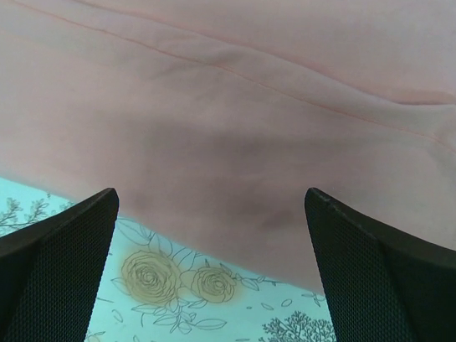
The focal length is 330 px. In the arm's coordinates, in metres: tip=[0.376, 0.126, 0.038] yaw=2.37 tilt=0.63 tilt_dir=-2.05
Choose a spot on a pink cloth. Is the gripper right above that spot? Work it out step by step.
Pink cloth: pixel (212, 84)
Where the gripper would land: (222, 174)
Gap right in the picture: about -0.005 m
Gap up in the picture: about 0.047 m
Picture right, in the arm's axes = (cos(yaw), sin(yaw)) = (cos(2.37), sin(2.37)) = (-0.717, 0.697)
Picture up, in the arm's axes = (-sin(yaw), cos(yaw)) = (-0.697, -0.717)
Move = gap right * picture right + gap up * picture up = -0.005 * (-0.717, 0.697) + 0.047 * (-0.697, -0.717) = (-0.029, -0.037) m
Goal = tip + move = (0.376, 0.126) + (-0.029, -0.037) = (0.347, 0.089) m
Distance to move = sqrt((-0.029)^2 + (-0.037)^2) = 0.047 m
Lined up (within 0.02 m)? 0.047 >= 0.02, so no
